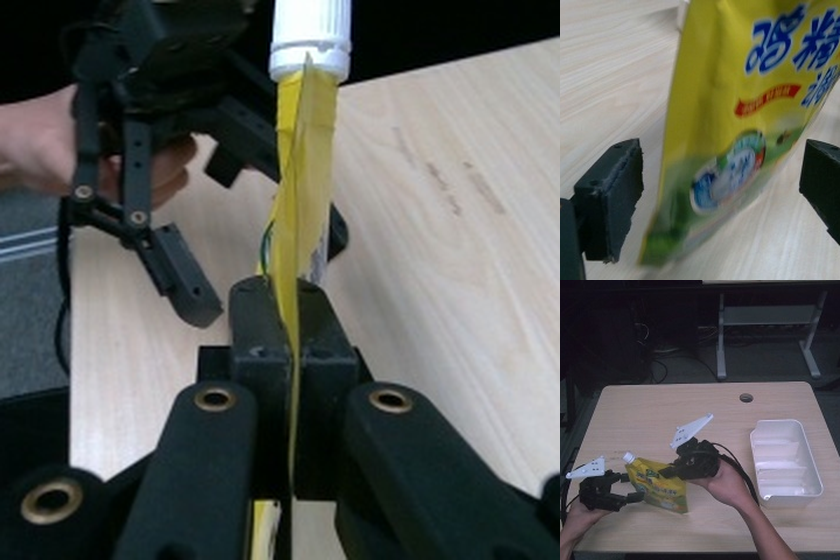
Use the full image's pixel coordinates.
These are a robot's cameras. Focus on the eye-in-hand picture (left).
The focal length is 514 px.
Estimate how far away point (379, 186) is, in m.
0.36
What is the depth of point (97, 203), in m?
0.20
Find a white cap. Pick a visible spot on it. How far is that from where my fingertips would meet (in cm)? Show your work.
Where the fingertips would meet: at (260, 307), depth ~ 11.2 cm
White cap: at (312, 34), depth ~ 10.5 cm
Ahead = object depth - fingertip depth = 10.5 - 11.2 = -0.7 cm
Right of the fingertips ~ 1.0 cm
Down from the fingertips ~ -5.7 cm
Total distance = sqrt(ahead**2 + right**2 + down**2) = sqrt((-0.7)**2 + 1.0**2 + (-5.7)**2) = 5.8 cm
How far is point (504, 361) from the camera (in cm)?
27.5
